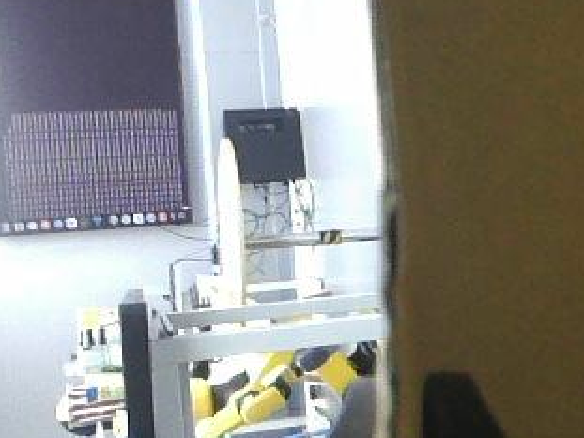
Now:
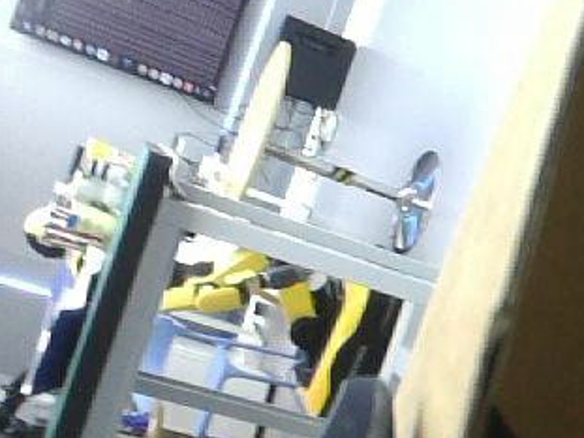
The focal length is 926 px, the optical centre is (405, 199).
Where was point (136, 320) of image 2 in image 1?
out of view
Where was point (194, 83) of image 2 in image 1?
[167, 211]
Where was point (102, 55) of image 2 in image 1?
[71, 224]
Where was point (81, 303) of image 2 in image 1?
out of view
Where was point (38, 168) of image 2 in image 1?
[56, 354]
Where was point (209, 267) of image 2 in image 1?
[244, 377]
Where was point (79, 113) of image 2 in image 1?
[72, 287]
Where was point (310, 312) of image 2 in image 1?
[353, 377]
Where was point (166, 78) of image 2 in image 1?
[138, 218]
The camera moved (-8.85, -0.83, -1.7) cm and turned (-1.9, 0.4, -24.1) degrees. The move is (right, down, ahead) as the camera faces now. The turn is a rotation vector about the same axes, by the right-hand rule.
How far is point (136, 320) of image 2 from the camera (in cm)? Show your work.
Same point in image 1: out of view, so can't triangulate
Estimated depth ~ 182.0 cm
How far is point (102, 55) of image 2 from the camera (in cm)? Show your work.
Same point in image 1: (71, 224)
Lens distortion: small
With the camera's turn undone = (71, 224) rotated by (1.9, -0.4, 24.1) degrees = (89, 54)
Parallax in x = 89 - 102 = -13 px
Pixels from centre = 89 - 405 = -316 px
Depth = (focal length * move right - pixels from centre * move ahead) / parallax = (926 * (-8.85) - (-316) * (-1.7)) / (-13) = (-8195.1 - 537.2) / (-13) = -8732.3 / (-13) = 671.7 cm
